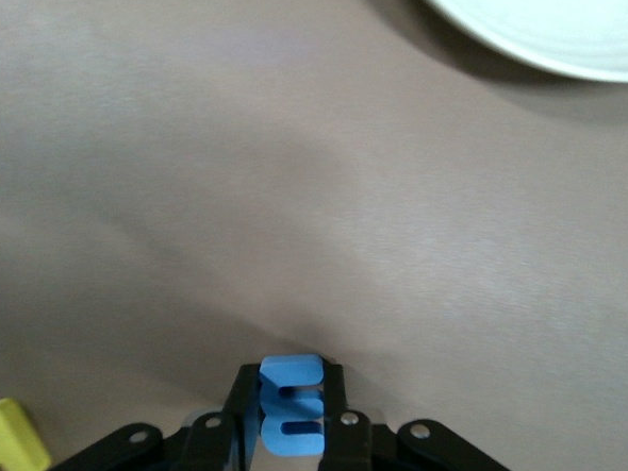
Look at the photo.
<question>please estimate depth for the blue letter at (293, 404)
[inches] Leave out the unit.</question>
<answer>6.0</answer>
<question>Where along the depth axis is pixel (419, 424), counting from the camera? [inches] Leave out the unit.</question>
<answer>4.3</answer>
<question>How far from the blue letter at (293, 404) is pixel (419, 424)? [inches] Leave out the unit.</question>
<answer>2.2</answer>
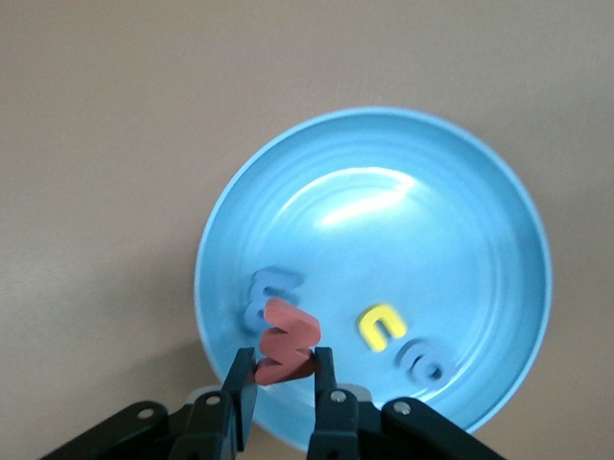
<question>please estimate depth for the blue letter at (421, 362)
[inches] Leave out the unit.</question>
<answer>8.7</answer>
<question>Where along the depth axis is the blue plate at (480, 220), counting from the camera? [inches] Leave out the unit.</question>
<answer>8.6</answer>
<question>How far from the blue letter at (421, 362) is the blue plate at (480, 220)? [inches] Leave out the unit.</question>
<answer>3.6</answer>
